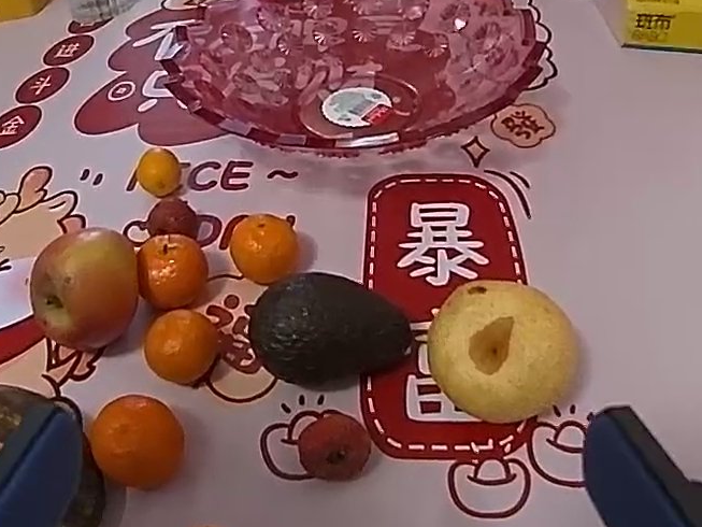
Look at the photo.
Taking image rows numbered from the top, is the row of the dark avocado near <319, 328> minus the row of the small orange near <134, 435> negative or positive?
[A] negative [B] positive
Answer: [A]
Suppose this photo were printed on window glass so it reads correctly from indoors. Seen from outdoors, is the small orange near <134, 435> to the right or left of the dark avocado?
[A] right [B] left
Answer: [A]
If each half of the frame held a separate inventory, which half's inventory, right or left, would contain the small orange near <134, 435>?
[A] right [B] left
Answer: [B]
